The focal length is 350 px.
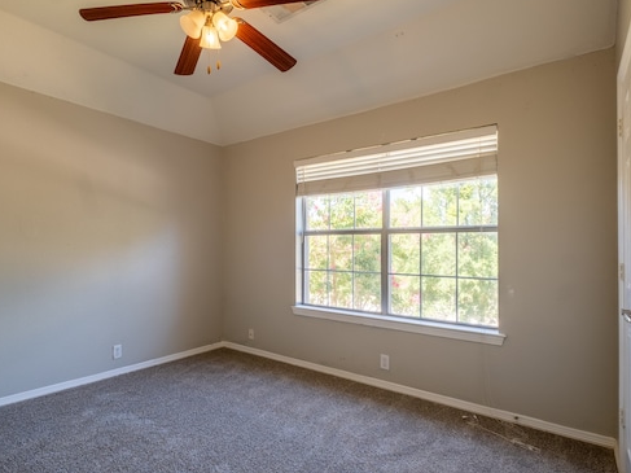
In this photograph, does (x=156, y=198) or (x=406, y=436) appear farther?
(x=156, y=198)

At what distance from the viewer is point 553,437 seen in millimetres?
2306

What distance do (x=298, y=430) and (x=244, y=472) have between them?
0.54 metres

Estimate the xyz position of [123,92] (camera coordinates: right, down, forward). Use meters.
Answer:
(-1.80, -1.34, 3.19)

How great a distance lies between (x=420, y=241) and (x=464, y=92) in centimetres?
119

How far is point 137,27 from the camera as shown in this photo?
2.52 meters

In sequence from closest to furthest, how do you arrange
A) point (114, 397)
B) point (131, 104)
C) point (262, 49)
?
point (262, 49), point (114, 397), point (131, 104)

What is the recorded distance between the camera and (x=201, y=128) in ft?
13.1

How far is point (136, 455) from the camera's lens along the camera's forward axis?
1.96 metres

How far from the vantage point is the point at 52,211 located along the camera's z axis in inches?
112

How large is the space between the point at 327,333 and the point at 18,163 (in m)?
3.04

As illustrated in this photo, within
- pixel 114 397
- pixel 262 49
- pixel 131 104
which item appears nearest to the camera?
pixel 262 49

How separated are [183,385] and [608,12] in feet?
13.1

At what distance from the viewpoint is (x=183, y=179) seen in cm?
388

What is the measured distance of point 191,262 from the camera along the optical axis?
3.94 m

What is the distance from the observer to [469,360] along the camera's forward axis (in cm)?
268

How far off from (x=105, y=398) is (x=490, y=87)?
12.6 feet

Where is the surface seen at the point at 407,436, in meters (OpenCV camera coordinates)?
(0.60, 1.32, 2.29)

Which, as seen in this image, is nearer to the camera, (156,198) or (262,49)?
(262,49)

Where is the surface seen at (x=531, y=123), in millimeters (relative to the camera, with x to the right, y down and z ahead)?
(1470, -767, 2517)

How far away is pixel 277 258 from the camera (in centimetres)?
381

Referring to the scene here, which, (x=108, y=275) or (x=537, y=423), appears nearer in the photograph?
(x=537, y=423)

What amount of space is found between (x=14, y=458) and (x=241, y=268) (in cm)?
257
